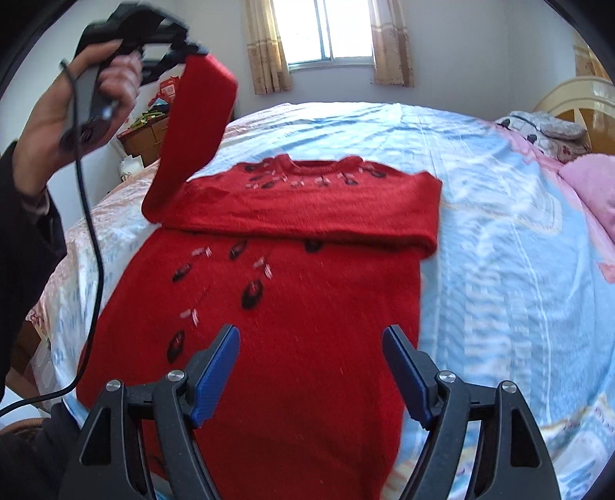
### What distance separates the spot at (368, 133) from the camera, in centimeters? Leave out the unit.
53.3

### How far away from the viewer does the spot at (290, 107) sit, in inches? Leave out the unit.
43.8

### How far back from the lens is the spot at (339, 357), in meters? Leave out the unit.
0.153

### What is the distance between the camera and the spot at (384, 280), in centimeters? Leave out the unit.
18.6

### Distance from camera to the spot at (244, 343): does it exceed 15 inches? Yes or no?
No

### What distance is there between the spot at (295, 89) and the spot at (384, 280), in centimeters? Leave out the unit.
233.0

